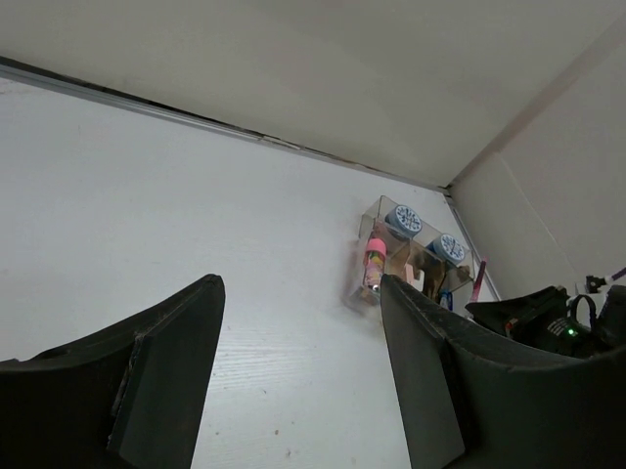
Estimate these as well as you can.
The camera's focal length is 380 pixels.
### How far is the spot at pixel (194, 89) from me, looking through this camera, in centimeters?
63.9 cm

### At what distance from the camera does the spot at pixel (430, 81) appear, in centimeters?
73.9 cm

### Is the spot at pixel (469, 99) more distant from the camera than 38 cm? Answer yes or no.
yes

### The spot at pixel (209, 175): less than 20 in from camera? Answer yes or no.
no

